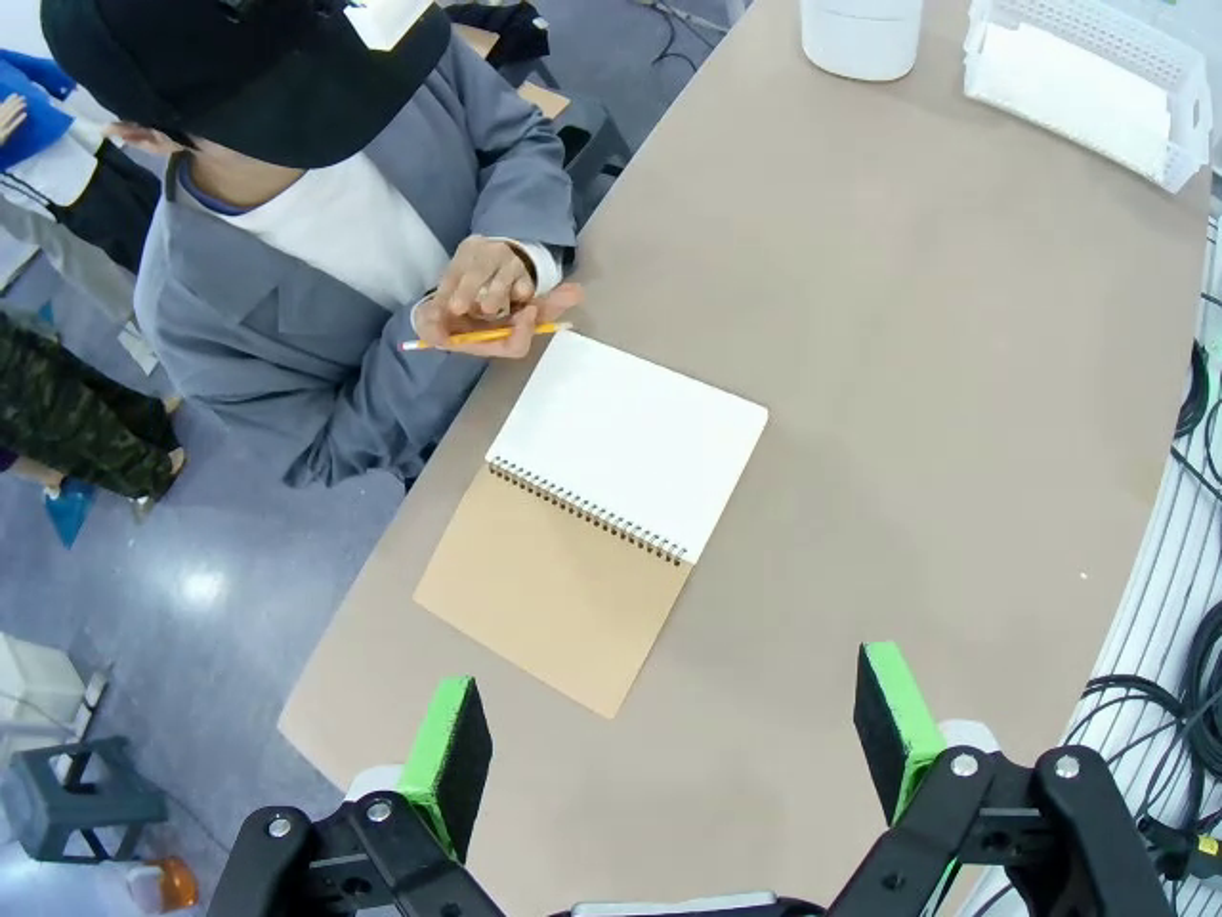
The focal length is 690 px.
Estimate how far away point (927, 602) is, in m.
0.493
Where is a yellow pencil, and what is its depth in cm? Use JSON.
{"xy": [405, 344], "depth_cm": 52.9}
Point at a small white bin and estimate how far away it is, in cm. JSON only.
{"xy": [1114, 42], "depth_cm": 54.7}
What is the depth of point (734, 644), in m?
0.520
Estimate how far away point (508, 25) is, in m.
1.381
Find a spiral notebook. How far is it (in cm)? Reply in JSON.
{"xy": [583, 524], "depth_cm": 57.4}
